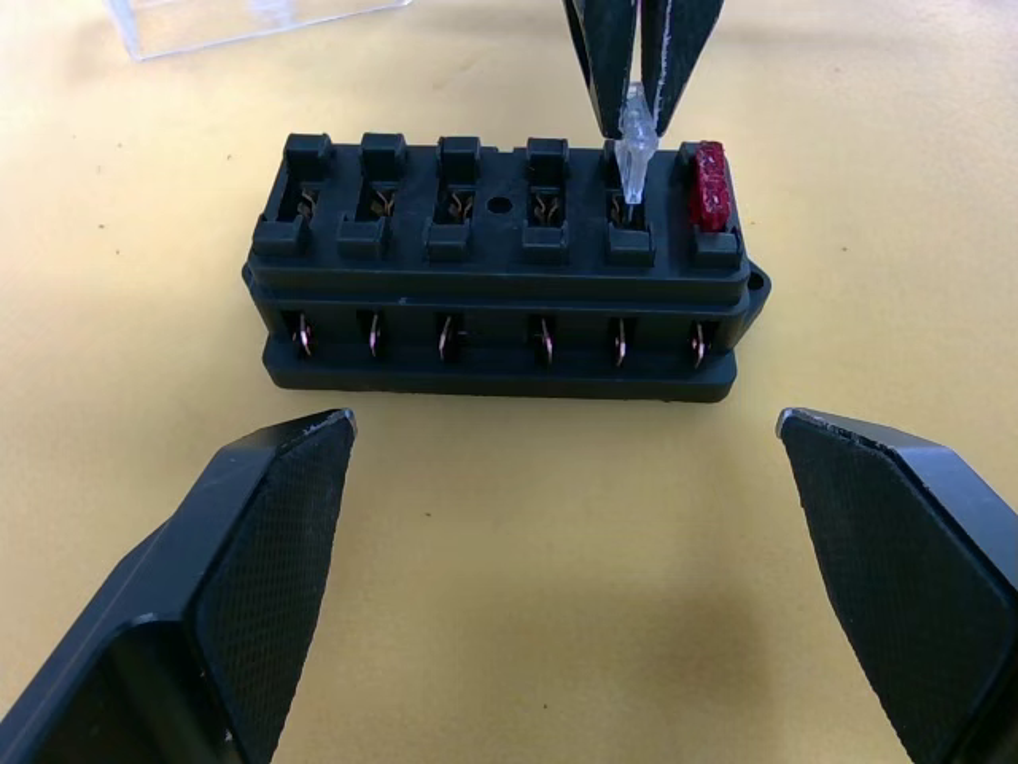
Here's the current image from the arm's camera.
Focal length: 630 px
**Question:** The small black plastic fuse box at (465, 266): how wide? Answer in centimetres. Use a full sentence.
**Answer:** To fit around the small black plastic fuse box at (465, 266), the fingers should spread 5.1 centimetres.

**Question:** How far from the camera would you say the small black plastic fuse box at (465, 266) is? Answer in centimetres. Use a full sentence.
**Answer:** Measured from the camera, the small black plastic fuse box at (465, 266) is 11.7 centimetres away.

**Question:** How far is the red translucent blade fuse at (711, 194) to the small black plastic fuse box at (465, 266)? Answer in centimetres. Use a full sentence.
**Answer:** A straight line from the red translucent blade fuse at (711, 194) to the small black plastic fuse box at (465, 266) would be 4.8 centimetres long.

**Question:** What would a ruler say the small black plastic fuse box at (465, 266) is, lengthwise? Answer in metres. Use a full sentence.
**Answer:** The longest visible dimension of the small black plastic fuse box at (465, 266) is 0.104 metres.

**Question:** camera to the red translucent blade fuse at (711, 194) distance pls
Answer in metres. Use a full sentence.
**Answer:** Along the camera's viewing axis, the red translucent blade fuse at (711, 194) is 0.117 metres out.

